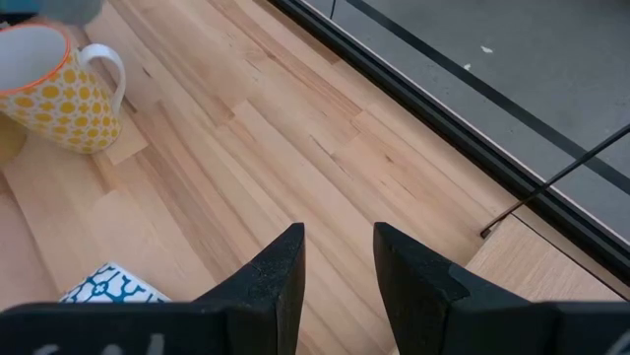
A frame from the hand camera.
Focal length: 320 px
Is the black frame bar at column 574, row 223 rightward of where the gripper currently is? True or false?
True

How much left-right adjustment before the fingers are lined up with the blue-and-white patterned mug? Tell me briefly.
5.8 inches to the left, more or less.

Along the gripper's pointing direction, how far is the fingertip plane from the blue-and-white patterned mug? Tell me briefly.
Estimated 3.2 inches.

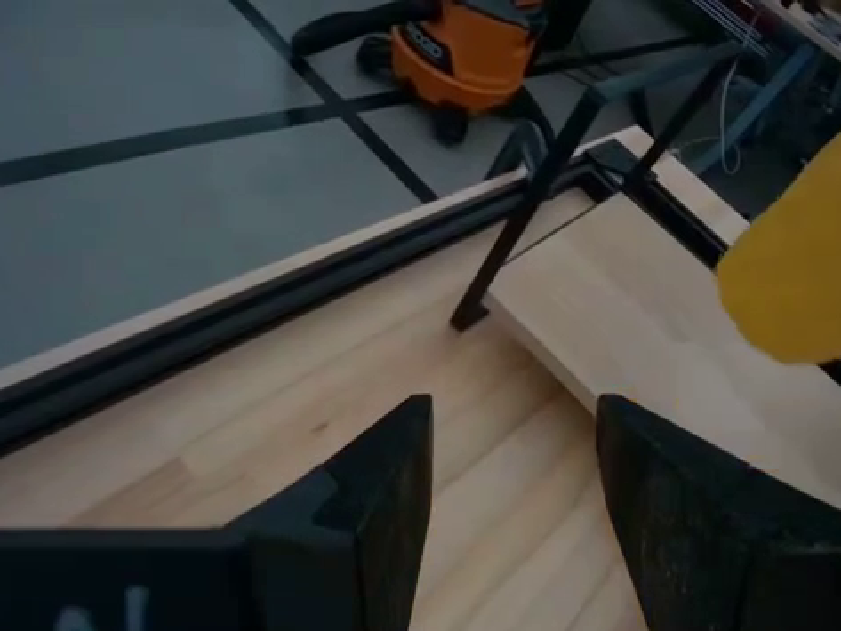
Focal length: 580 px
Is the wooden board at column 605, row 295 rightward of where the gripper currently is? True or false?
True

Along the gripper's pointing direction, how far is the fingertip plane from the wooden board at column 605, row 295? Tell me briefly.
Estimated 11.0 inches.

